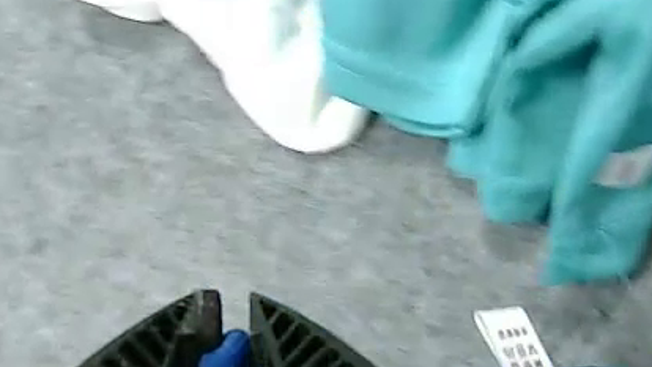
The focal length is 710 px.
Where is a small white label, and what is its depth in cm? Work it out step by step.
Pixel: (507, 329)
Opposite edges: (498, 360), (539, 340)
Apparent size = √((539 - 498)² + (360 - 340)²) = 46 px
Physical size ≈ 1.5 cm
Distance = focal length × physical size / apparent size = 710 × 1.5 / 46 = 23.2 cm
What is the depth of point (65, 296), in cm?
31.4
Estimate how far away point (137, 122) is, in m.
0.312
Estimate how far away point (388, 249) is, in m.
0.262
